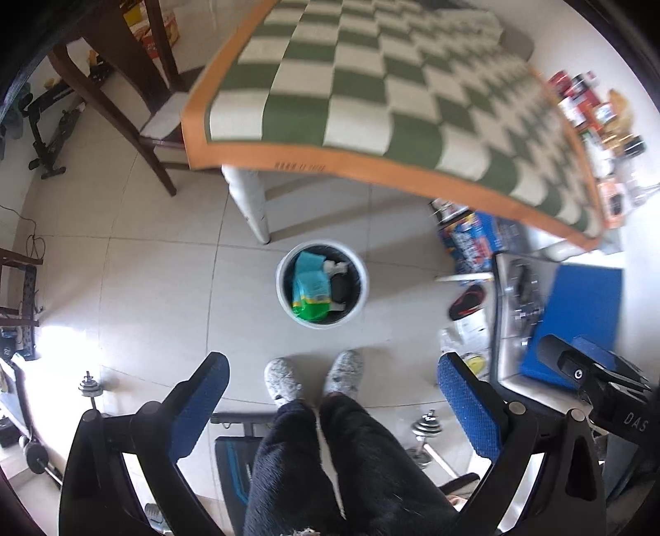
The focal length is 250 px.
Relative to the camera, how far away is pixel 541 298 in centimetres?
61.9

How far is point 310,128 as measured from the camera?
0.25 meters

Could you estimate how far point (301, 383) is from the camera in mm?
828

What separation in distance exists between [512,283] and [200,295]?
3.489 ft

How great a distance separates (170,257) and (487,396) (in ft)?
3.51

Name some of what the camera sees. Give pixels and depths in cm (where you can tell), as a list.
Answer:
- white round trash bin [283, 285]: 67.4 cm
- wooden chair [124, 95]

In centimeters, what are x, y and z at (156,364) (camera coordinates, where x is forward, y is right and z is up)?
(79.8, -71.1, -34.2)

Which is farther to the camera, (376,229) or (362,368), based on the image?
(376,229)

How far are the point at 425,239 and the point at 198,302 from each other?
38.28 inches

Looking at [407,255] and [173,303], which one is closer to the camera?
[173,303]

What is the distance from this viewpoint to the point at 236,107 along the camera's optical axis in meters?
0.22

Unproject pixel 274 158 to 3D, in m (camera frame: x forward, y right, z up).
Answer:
(0.279, -0.071, 0.148)

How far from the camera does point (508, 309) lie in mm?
592

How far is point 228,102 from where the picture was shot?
219 millimetres

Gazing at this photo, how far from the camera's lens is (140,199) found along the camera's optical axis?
863 millimetres

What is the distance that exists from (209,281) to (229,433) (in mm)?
612

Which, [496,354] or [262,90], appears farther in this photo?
[496,354]

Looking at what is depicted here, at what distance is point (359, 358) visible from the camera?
891 mm
